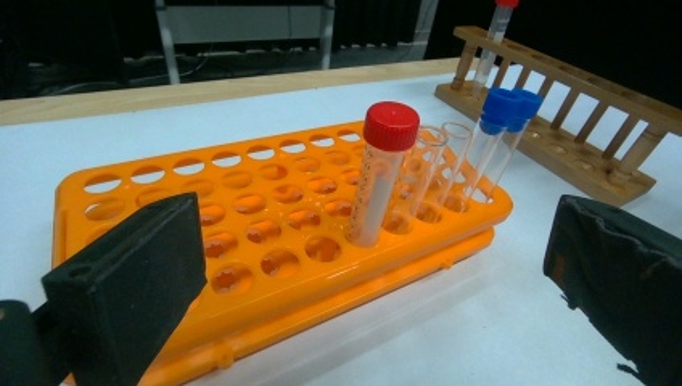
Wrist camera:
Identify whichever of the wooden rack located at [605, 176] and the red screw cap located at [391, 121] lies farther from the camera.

Of the wooden rack located at [605, 176] and the red screw cap located at [391, 121], the more remote from the camera is the wooden rack.

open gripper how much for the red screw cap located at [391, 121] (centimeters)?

From the image, the width of the red screw cap located at [391, 121] is estimated at 1.9 centimeters.

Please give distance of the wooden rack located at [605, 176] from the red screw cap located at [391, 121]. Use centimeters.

The real-world distance between the wooden rack located at [605, 176] and the red screw cap located at [391, 121] is approximately 30.0 centimeters.

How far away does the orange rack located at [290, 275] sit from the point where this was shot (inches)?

The orange rack located at [290, 275] lies at roughly 6.5 inches from the camera.

